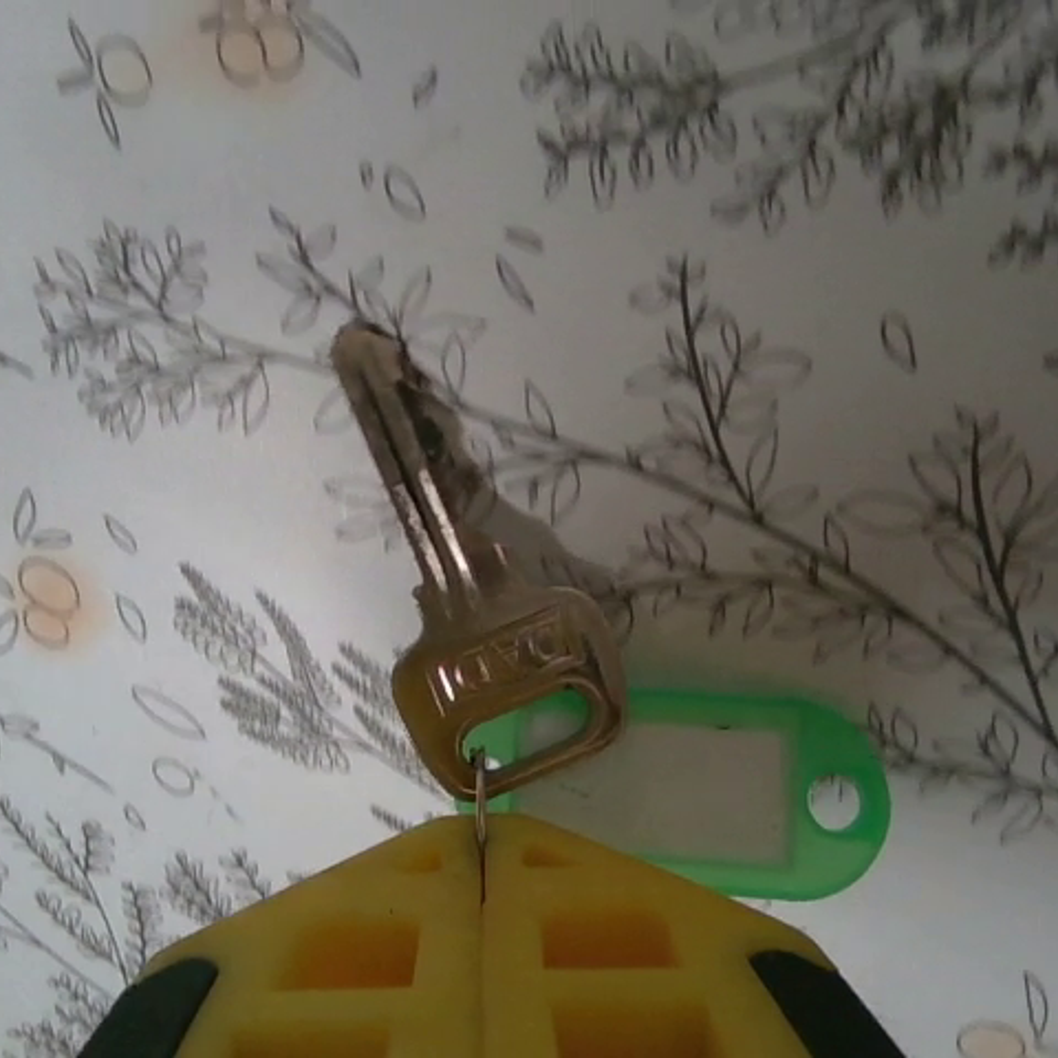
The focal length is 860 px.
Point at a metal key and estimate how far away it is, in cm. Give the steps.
Position in the image: (503, 644)
Edge pixels: (349, 324), (548, 769)
Apparent span = sqrt((548 - 349)^2 + (769 - 324)^2) = 487 px
Real span: about 5.4 cm
Distance = focal length * real span / apparent span = 860 * 5.4 / 487 = 9.5 cm
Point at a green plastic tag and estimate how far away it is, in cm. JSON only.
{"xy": [754, 794], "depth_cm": 10.3}
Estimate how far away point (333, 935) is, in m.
0.070
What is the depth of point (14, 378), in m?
0.102
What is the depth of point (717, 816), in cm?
10.4
